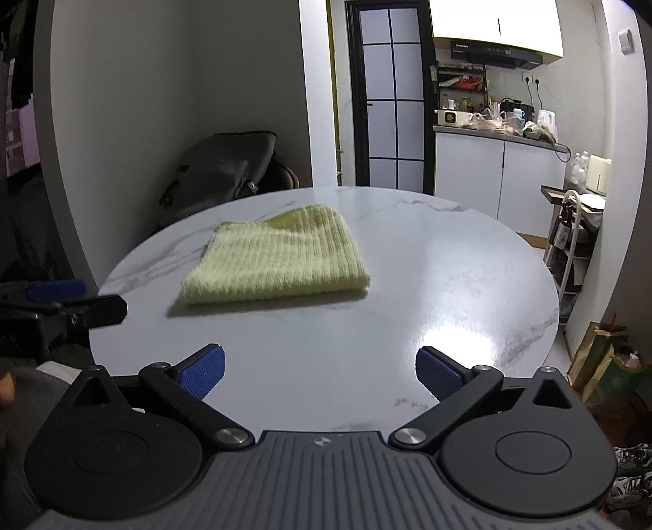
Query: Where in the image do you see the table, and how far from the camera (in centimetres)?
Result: <448, 285>, 27.8 cm
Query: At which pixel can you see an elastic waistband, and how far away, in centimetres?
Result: This image doesn't seem to have an elastic waistband in it.
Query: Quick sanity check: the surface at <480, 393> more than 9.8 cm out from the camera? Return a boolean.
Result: false
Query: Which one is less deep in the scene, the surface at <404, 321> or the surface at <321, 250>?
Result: the surface at <404, 321>
